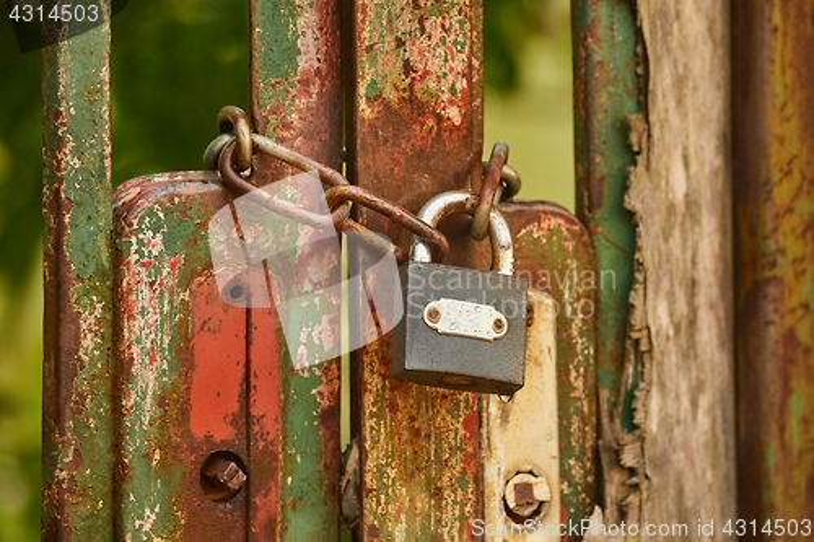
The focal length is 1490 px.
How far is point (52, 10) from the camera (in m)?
0.632
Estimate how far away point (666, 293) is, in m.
0.741
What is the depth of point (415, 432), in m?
0.667
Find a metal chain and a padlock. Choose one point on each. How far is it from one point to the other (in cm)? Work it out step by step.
Metal chain: at (341, 187), depth ~ 63.3 cm
Padlock: at (461, 313), depth ~ 62.9 cm
Gap in the image plane ~ 7.4 cm
Depth gap = 63.3 - 62.9 = 0.4 cm
Total distance = sqrt(gap in the image plane**2 + depth gap**2) = sqrt(7.4**2 + 0.4**2) = 7.4 cm
